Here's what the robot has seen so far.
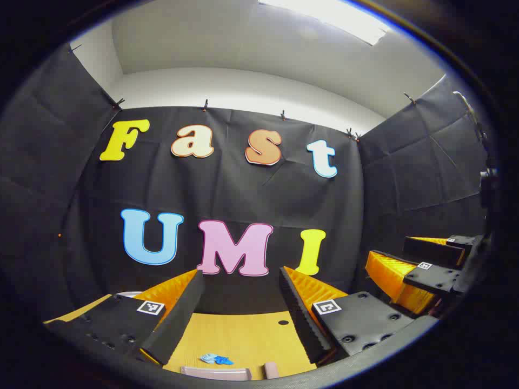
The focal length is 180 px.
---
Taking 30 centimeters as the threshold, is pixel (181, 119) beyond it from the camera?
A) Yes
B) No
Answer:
A)
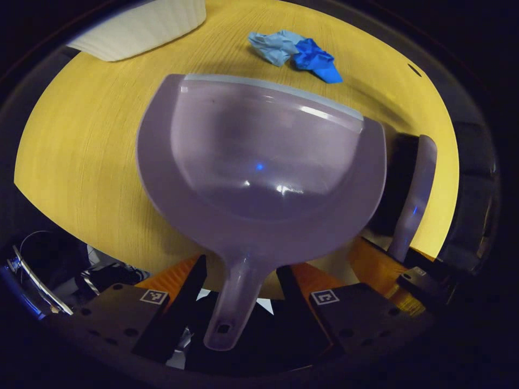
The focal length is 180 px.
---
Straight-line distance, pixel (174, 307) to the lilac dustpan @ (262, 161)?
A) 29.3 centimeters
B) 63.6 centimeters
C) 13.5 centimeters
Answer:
C)
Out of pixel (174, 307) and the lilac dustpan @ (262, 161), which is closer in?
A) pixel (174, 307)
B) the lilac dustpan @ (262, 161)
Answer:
A)
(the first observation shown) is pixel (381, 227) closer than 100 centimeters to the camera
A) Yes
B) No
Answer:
A)
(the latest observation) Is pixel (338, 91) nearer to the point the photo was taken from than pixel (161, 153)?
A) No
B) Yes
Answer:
A)
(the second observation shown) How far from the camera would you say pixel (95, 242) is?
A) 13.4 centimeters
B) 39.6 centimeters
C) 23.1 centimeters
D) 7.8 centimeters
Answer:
A)
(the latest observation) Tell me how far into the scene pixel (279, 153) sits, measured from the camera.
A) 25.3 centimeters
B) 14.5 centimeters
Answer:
B)
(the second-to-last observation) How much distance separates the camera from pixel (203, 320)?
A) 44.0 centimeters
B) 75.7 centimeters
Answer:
A)
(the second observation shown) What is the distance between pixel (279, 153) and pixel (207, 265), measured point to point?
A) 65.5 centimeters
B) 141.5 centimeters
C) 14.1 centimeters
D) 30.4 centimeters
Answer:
C)
